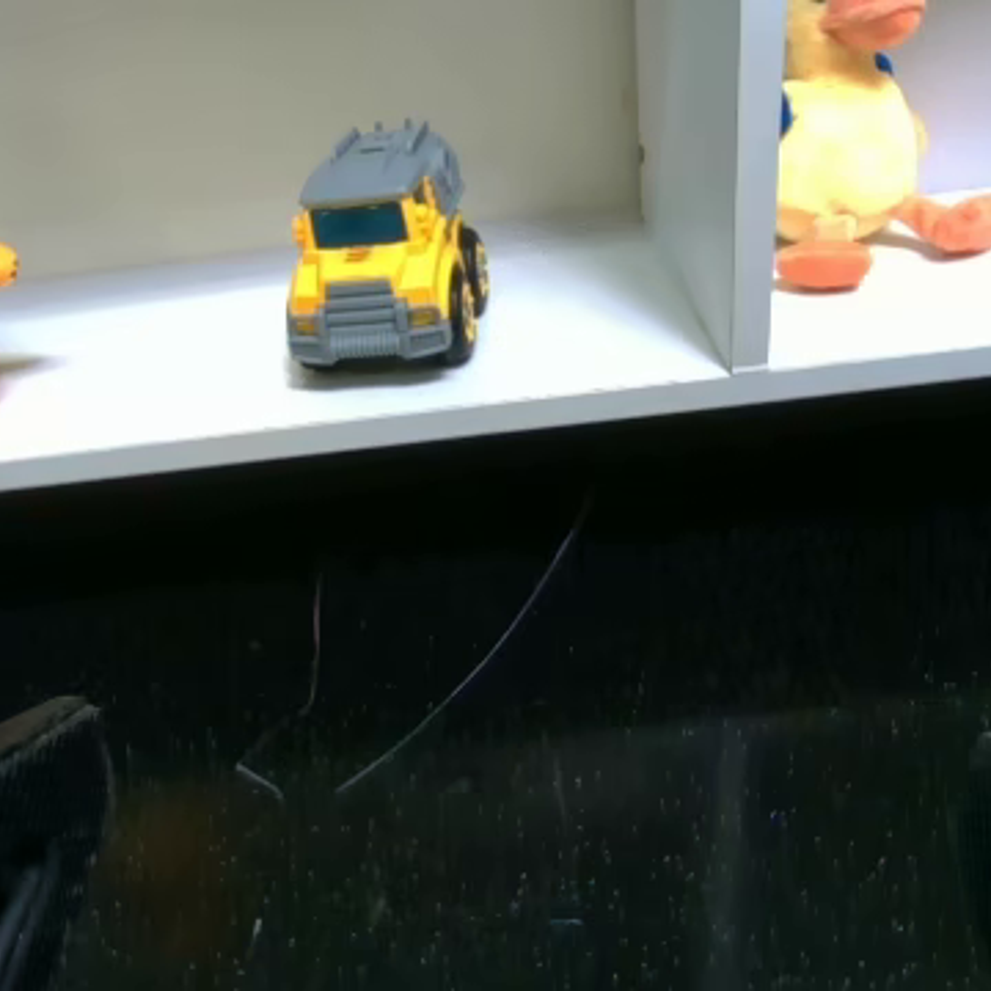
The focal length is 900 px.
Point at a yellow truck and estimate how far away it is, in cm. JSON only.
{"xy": [386, 301], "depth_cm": 30.2}
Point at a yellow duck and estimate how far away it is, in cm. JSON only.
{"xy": [857, 139], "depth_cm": 33.1}
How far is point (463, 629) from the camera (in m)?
0.346
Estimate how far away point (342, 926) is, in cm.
24.8
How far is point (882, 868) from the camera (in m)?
0.242
